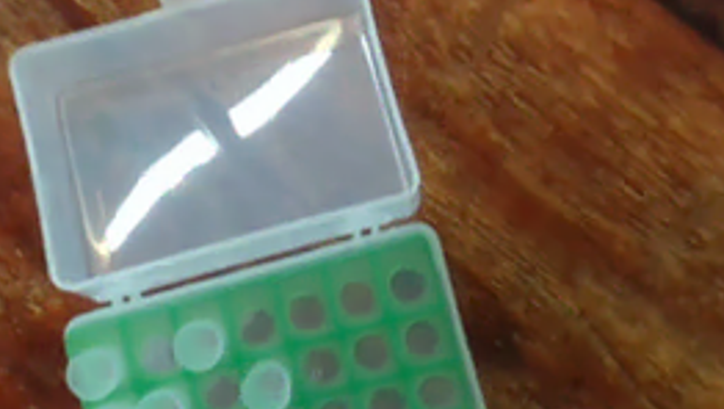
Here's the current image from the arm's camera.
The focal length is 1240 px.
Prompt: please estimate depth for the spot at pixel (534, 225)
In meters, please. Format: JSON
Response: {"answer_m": 0.529}

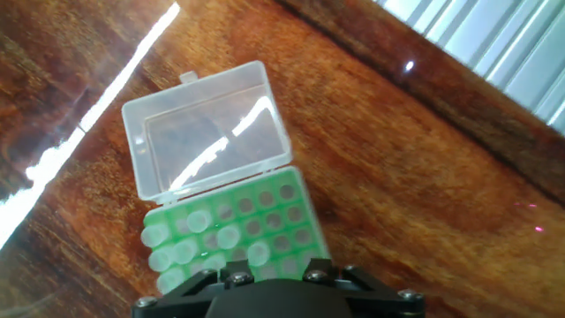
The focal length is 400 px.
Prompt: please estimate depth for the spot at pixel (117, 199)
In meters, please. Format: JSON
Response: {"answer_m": 0.441}

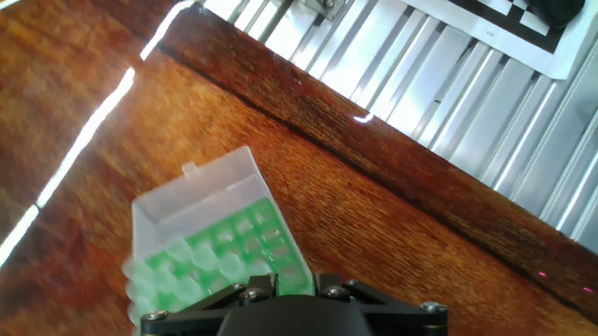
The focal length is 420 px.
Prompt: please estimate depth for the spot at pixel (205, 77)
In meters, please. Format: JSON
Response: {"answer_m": 0.462}

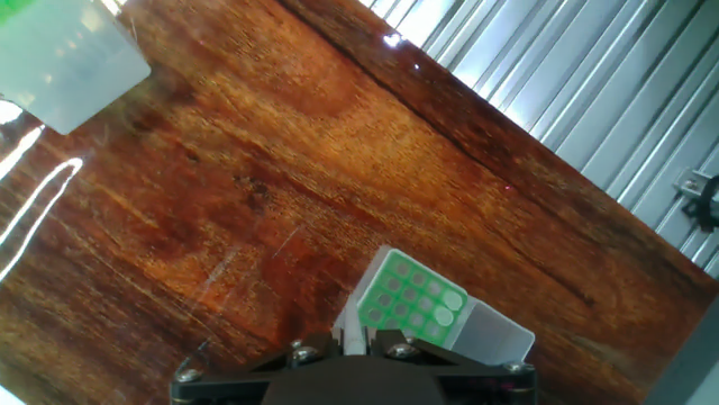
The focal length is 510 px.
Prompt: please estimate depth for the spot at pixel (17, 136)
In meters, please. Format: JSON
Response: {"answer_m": 0.593}

